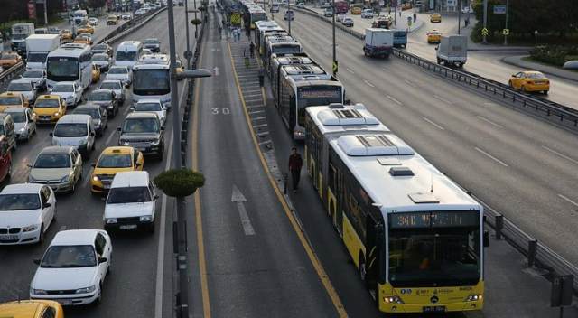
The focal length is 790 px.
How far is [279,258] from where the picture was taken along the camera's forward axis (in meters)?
22.4

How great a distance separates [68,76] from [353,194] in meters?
35.4

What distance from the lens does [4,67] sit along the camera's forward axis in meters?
66.4

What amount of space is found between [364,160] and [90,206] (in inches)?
449

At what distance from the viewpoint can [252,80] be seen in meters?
62.0

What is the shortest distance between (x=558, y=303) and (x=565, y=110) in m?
32.2

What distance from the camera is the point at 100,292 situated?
19.4 m

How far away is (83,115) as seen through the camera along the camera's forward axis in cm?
3666

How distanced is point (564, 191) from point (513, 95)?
2259 centimetres

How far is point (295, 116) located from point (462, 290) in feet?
72.3

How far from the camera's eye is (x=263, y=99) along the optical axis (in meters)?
52.6

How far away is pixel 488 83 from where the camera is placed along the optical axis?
5531 cm

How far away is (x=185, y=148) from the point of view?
37438mm

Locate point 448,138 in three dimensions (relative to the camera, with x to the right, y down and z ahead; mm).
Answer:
(8015, -1022, 39625)

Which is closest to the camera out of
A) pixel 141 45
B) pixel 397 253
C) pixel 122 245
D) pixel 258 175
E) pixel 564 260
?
pixel 397 253

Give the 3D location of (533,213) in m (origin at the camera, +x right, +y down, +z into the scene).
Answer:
(8.15, 1.82, 26.30)

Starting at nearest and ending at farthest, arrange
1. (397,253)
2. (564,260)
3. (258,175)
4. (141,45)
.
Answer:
(397,253) < (564,260) < (258,175) < (141,45)

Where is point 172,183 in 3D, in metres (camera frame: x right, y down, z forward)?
(-2.77, 0.59, 18.64)

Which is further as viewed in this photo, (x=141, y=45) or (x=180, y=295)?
(x=141, y=45)

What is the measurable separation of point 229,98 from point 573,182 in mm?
27604

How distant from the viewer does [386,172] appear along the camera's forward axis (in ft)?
66.1

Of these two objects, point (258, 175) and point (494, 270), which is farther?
point (258, 175)
